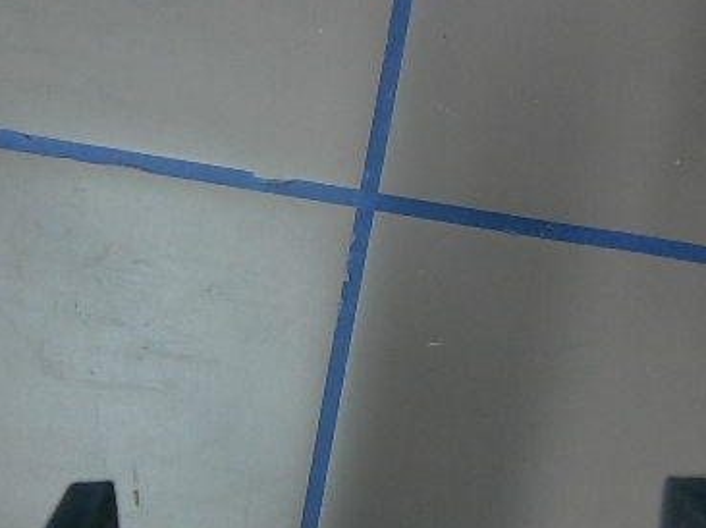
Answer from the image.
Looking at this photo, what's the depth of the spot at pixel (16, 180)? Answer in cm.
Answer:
Maybe 49 cm.
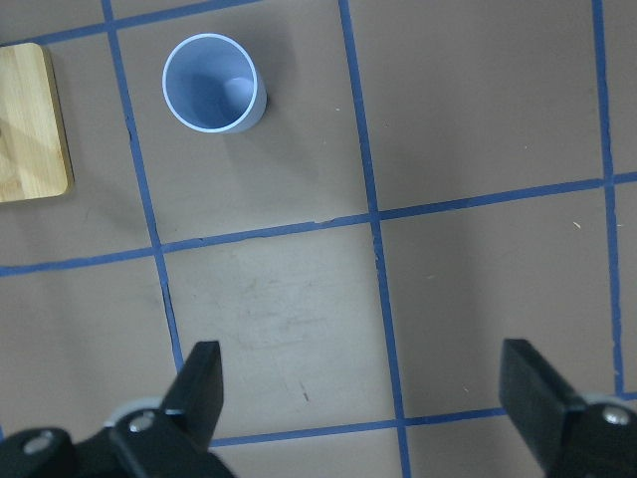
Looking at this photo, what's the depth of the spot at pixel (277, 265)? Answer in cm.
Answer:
Maybe 50 cm.
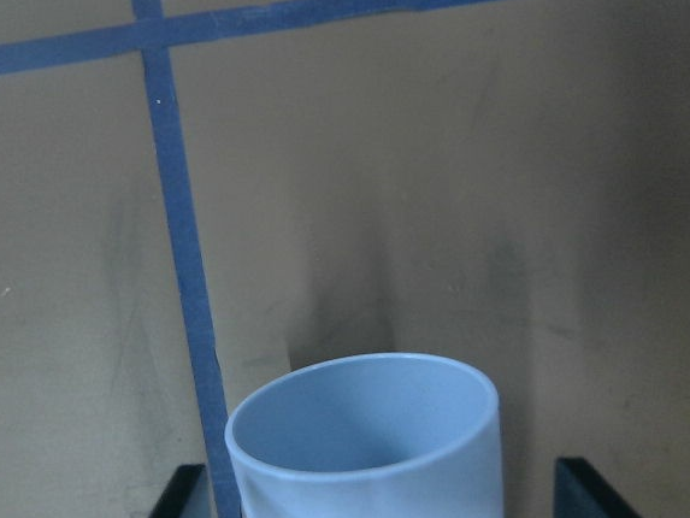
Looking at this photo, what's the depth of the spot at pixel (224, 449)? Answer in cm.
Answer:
Maybe 20 cm.
